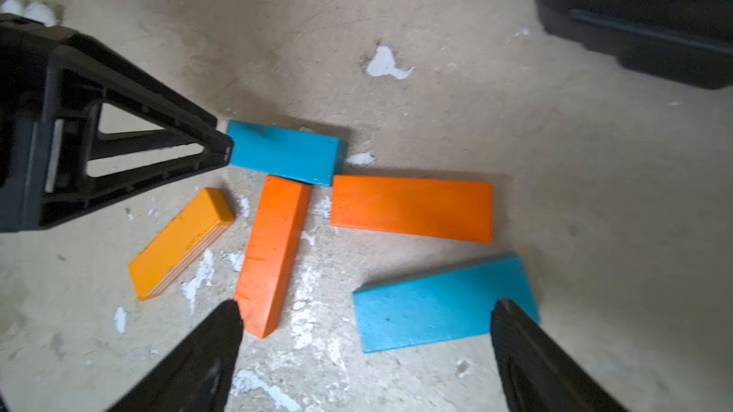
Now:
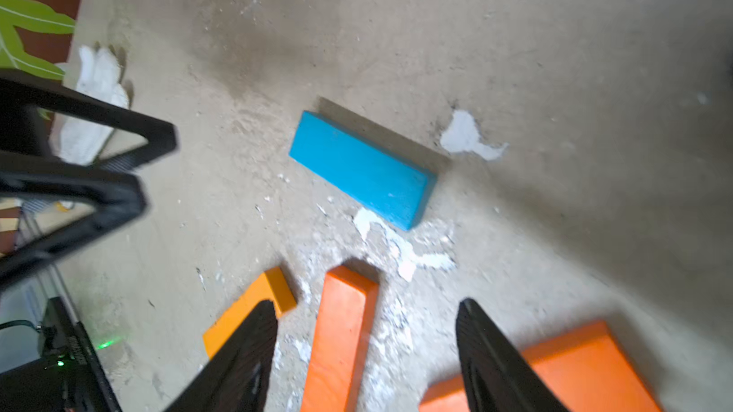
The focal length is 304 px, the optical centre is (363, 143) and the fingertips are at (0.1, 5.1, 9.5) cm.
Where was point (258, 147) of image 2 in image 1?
[208, 86]
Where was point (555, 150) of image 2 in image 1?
[444, 68]
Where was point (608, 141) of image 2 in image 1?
[475, 60]
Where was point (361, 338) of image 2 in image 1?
[294, 227]
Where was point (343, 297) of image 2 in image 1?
[279, 194]
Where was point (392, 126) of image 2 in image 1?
[331, 60]
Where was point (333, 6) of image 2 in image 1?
out of view
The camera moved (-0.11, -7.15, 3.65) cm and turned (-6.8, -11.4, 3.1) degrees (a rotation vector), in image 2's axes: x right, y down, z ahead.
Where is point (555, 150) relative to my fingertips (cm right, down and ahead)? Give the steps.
Same point in image 1: (444, 68)
Lens distortion: small
Without the rotation = (444, 68) rotated by (6.8, 11.4, -3.1) degrees = (512, 14)
Shift in y = 14 - 150 = -136 px
Pixels from centre = 14 - 143 = -129 px
Depth = (focal length · move down - pixels from centre · move ahead) / shift = (304 · (-7.15) - (-129) · 3.65) / (-136) = (-2173.6 - (-470.85)) / (-136) = -1702.75 / (-136) = 12.5 cm
Right of the camera = (x - centre x) · depth / focal length = (555 - 363) · 12.5 / 304 = 7.9 cm
Down from the camera = (y - centre y) · depth / focal length = (150 - 143) · 12.5 / 304 = 0.3 cm
Offset = (right, down, depth) - fingertips = (7.9, 0.3, 12.5) - (0.1, 5.1, 9.5) = (7.8, -4.8, 3.0) cm
Between the fingers? no
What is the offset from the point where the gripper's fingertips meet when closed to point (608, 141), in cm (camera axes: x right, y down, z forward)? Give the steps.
Same point in image 1: (475, 60)
Lens distortion: small
Without the rotation = (475, 60) rotated by (6.8, 11.4, -3.1) degrees = (551, 0)
Shift in y = 0 - 141 = -141 px
Pixels from centre = 0 - 143 = -143 px
Depth = (focal length · move down - pixels from centre · move ahead) / shift = (304 · (-7.15) - (-143) · 3.65) / (-141) = (-2173.6 - (-521.95)) / (-141) = -1651.65 / (-141) = 11.7 cm
Right of the camera = (x - centre x) · depth / focal length = (608 - 363) · 11.7 / 304 = 9.4 cm
Down from the camera = (y - centre y) · depth / focal length = (141 - 143) · 11.7 / 304 = -0.1 cm
Offset = (right, down, depth) - fingertips = (9.4, -0.1, 11.7) - (0.1, 5.1, 9.5) = (9.3, -5.2, 2.2) cm
Between the fingers? no
